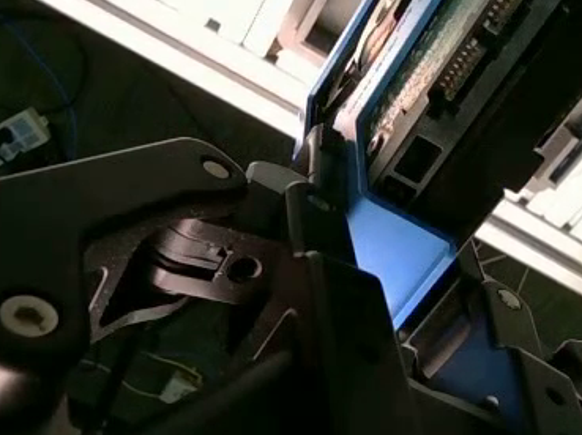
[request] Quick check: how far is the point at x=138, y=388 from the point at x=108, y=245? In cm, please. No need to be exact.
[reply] approx. 166cm
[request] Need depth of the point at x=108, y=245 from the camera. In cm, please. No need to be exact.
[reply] approx. 9cm
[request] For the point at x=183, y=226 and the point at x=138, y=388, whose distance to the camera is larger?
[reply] the point at x=138, y=388
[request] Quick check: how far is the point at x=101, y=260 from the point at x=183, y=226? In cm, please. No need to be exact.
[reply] approx. 2cm
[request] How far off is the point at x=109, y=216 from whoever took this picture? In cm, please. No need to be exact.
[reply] approx. 9cm
